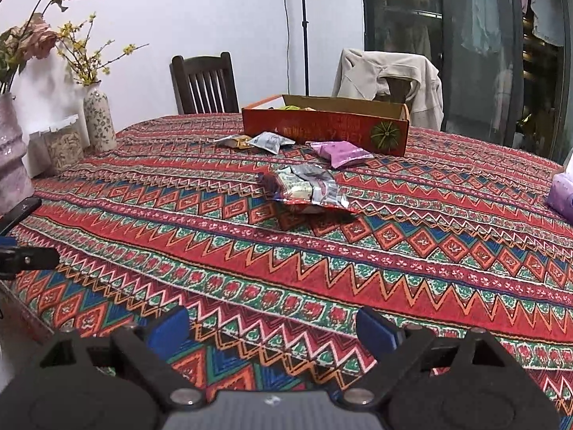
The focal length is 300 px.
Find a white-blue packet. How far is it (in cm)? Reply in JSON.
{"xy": [271, 141], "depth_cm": 50.8}
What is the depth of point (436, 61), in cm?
155.8
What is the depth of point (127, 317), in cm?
21.4
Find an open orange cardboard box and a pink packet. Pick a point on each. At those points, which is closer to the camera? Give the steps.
Open orange cardboard box: at (324, 129), depth: about 51.7 cm
Pink packet: at (342, 153), depth: about 44.1 cm
Compare the depths: 44.1 < 51.7
Closer: pink packet
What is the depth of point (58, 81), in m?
0.55
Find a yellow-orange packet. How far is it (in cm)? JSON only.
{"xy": [235, 141], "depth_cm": 53.9}
